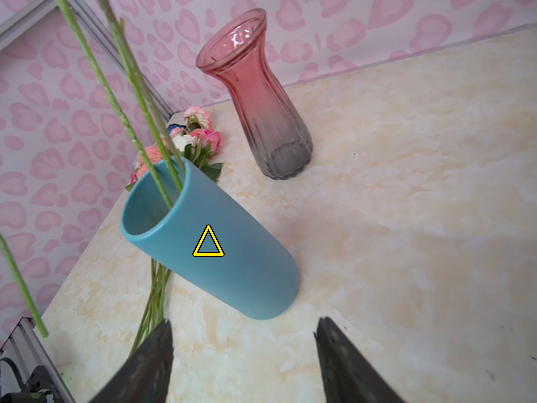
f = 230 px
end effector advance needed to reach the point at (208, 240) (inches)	3.2
